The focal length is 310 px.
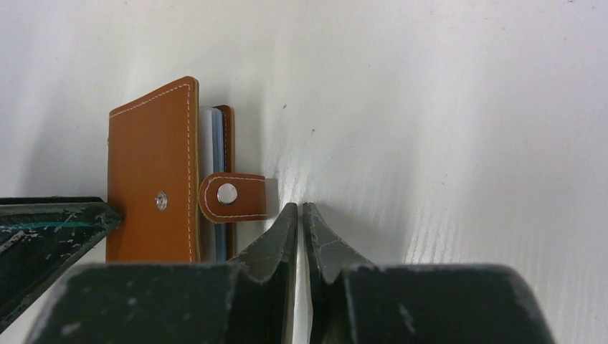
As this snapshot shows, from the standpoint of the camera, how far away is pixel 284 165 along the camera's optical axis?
0.518 feet

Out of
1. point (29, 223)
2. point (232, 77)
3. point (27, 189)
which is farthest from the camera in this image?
point (27, 189)

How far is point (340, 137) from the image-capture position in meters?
0.153

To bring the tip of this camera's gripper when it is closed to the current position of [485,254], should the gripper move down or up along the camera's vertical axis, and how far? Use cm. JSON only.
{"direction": "down", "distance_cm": 1.8}

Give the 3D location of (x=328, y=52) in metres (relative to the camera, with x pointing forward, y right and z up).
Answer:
(0.160, 0.014, 0.062)

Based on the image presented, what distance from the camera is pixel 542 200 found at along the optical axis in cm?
13.0

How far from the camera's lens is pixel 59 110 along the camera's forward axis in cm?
19.7

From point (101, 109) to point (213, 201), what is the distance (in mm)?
123

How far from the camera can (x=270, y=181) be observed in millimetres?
159

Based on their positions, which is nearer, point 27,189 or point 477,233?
point 477,233

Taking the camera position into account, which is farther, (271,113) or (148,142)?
(271,113)

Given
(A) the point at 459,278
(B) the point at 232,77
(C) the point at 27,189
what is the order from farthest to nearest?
(C) the point at 27,189 → (B) the point at 232,77 → (A) the point at 459,278

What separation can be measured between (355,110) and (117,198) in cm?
12.7

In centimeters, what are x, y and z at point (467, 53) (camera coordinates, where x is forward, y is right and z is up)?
(14.4, 7.8, 5.6)

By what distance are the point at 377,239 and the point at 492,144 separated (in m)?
0.067

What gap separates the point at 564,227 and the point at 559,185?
0.018 m

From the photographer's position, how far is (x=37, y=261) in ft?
0.421

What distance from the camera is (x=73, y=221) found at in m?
0.138

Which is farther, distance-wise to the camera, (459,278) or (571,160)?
(571,160)

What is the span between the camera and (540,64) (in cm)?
13.6

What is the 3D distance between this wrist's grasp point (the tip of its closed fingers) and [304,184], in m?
0.012

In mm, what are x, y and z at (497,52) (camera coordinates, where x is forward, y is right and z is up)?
(141, 89, 55)

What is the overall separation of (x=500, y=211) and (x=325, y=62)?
4.23 inches

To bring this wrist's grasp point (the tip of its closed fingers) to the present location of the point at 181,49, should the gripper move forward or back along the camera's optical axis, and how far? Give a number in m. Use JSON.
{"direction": "forward", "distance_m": 0.031}

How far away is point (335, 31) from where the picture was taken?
160mm

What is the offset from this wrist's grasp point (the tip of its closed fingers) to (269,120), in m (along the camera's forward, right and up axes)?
(0.013, -0.015, 0.044)

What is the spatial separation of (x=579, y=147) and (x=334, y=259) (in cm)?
12.4
